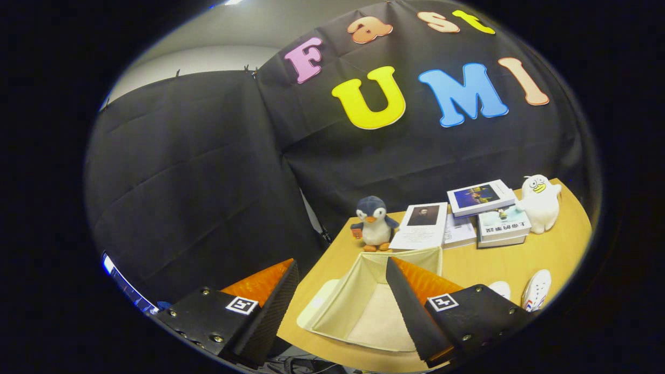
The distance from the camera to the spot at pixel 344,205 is 1017 mm.
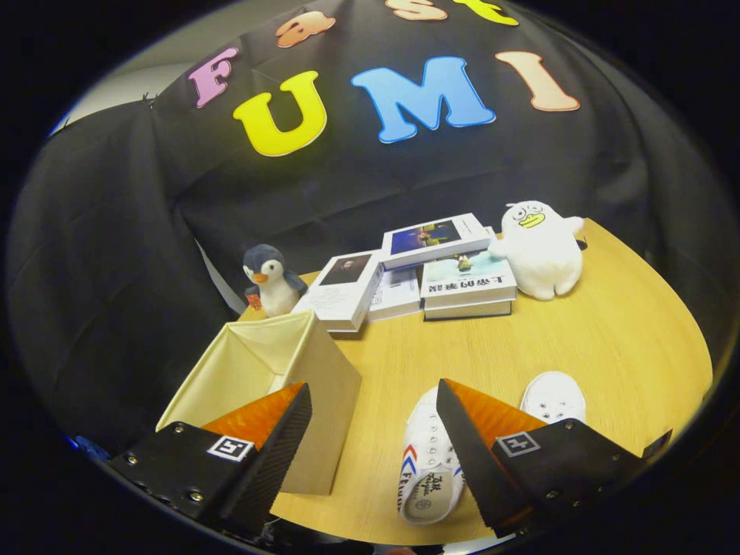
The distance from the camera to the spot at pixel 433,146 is 634 mm.
